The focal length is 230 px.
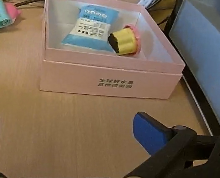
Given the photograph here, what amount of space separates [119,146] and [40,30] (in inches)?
10.12

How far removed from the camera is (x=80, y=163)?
24.5 centimetres

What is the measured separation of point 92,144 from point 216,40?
0.234 metres

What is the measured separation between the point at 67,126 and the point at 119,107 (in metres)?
0.083

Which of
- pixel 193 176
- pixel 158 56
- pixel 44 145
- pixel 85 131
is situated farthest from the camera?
pixel 158 56

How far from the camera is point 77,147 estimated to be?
25.9 cm

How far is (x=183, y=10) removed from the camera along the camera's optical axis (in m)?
0.416

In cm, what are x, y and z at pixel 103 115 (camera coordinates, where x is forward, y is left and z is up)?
(30.7, 0.8, -3.4)

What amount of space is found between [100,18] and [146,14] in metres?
0.100

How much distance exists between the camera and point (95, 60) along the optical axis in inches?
11.28

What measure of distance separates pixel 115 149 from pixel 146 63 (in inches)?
4.57

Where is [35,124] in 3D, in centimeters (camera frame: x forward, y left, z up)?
(26.2, 8.4, -4.2)

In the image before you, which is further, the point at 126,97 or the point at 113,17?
the point at 113,17

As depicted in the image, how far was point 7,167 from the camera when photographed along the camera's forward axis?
0.212 meters

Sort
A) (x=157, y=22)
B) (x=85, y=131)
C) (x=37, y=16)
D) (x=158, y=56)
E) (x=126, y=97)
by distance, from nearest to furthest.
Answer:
(x=85, y=131) → (x=126, y=97) → (x=158, y=56) → (x=37, y=16) → (x=157, y=22)

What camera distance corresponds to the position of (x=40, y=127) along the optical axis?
0.261m

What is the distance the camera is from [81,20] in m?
0.380

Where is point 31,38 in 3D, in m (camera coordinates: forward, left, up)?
(0.383, 0.133, 0.087)

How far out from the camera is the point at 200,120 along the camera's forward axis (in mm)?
359

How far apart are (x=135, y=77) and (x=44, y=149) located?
15.2 centimetres

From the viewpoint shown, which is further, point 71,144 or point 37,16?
point 37,16

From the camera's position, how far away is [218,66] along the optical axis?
324mm

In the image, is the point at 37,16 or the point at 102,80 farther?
the point at 37,16
